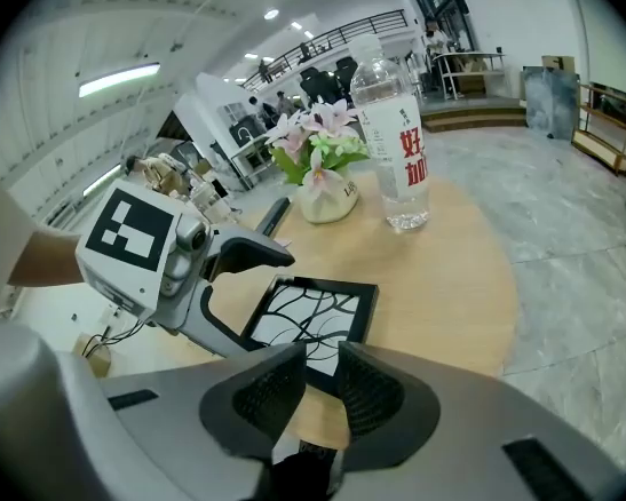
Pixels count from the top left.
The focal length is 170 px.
1. What's the camera depth reading for pixel [293, 130]?
(A) 5.6 centimetres
(B) 23.9 centimetres
(C) 11.6 centimetres
(B)
2. I'm wondering how far pixel [226, 349] is from pixel [293, 130].
(A) 29.5 centimetres
(B) 15.2 centimetres
(C) 7.8 centimetres
(A)
3. which of pixel [412, 228] and pixel [323, 405] does the camera see from farther away
(A) pixel [323, 405]
(B) pixel [412, 228]
(B)
4. For the log: distance between pixel [323, 405] and pixel [412, 228]?
(A) 190.1 centimetres
(B) 47.3 centimetres
(C) 23.6 centimetres
(D) 94.9 centimetres
(C)
5. In this picture, how far from the camera is pixel [206, 324]?
(A) 8.3 centimetres
(B) 20.2 centimetres
(C) 31.6 centimetres
(D) 12.9 centimetres
(D)
6. How much distance lies between pixel [206, 324] and pixel [231, 148], point to point?
(A) 649.8 centimetres
(B) 418.6 centimetres
(C) 1566.1 centimetres
(D) 1008.8 centimetres
(B)
7. What's the depth of pixel [226, 349] in this frame?
(A) 6.8 centimetres
(B) 12.9 centimetres
(C) 3.6 centimetres
(B)
